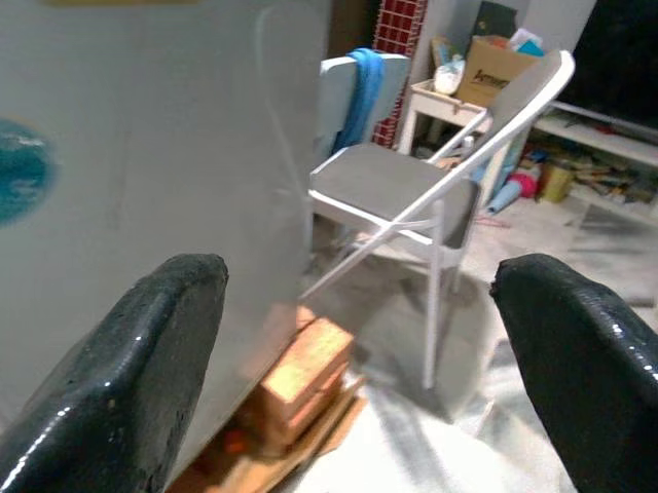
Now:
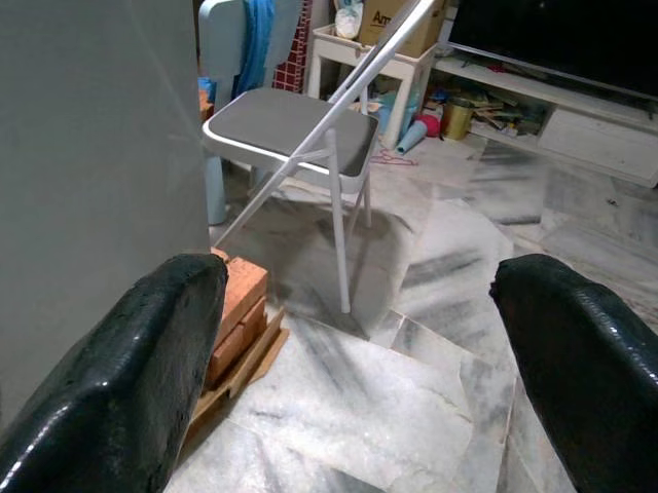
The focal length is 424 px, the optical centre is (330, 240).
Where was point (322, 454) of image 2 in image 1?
out of view
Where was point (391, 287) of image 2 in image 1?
[478, 363]
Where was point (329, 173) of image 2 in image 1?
[431, 243]
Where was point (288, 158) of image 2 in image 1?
[389, 224]
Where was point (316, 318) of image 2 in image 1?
[395, 390]
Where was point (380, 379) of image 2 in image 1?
[463, 474]
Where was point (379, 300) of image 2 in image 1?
[464, 377]
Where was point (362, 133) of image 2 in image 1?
[464, 199]
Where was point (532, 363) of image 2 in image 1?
on the gripper
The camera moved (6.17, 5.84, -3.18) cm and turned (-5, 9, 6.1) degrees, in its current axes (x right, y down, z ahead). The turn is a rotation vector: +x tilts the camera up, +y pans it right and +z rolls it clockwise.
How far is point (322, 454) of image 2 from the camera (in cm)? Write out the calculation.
Same point in image 1: out of view, so can't triangulate
Depth by eye ~ 83.0 cm
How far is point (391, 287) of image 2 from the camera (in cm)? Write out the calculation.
Same point in image 1: (478, 363)
Lens distortion: small
With the camera's turn undone = (478, 363) rotated by (5, -9, -6.1) degrees = (414, 308)
Parallax in x = 414 - 391 = 23 px
Pixels from centre = 414 - 330 = 84 px
Depth = (focal length * move right - pixels from centre * move ahead) / parallax = (424 * 6.17 - 84 * (-3.18)) / 23 = (2616.08 - (-267.12)) / 23 = 2883.2 / 23 = 125.4 cm
